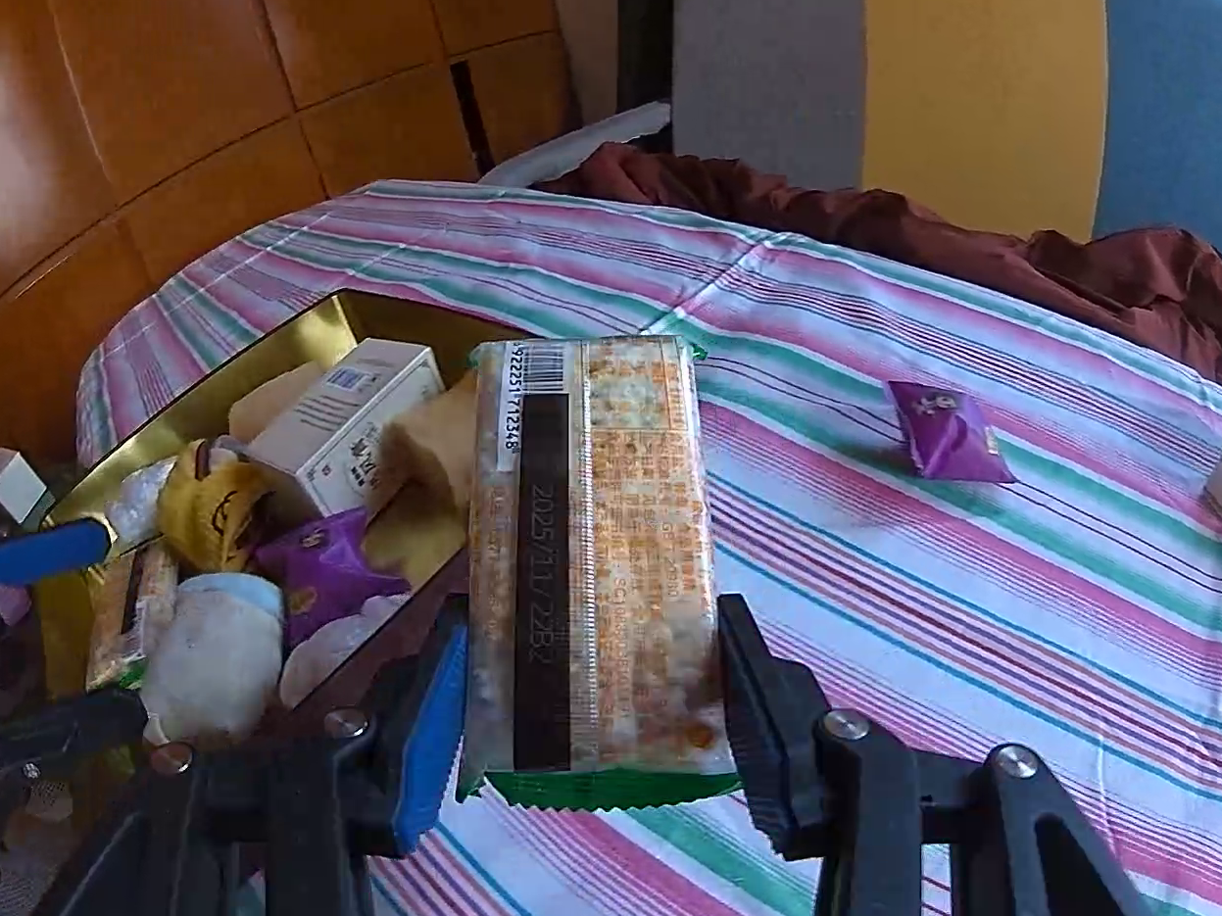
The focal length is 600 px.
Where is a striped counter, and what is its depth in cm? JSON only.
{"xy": [1048, 647], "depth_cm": 17.1}
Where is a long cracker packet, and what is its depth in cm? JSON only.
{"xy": [592, 549], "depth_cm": 11.3}
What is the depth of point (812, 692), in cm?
8.7
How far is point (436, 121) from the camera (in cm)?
117.1
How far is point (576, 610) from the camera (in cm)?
10.7
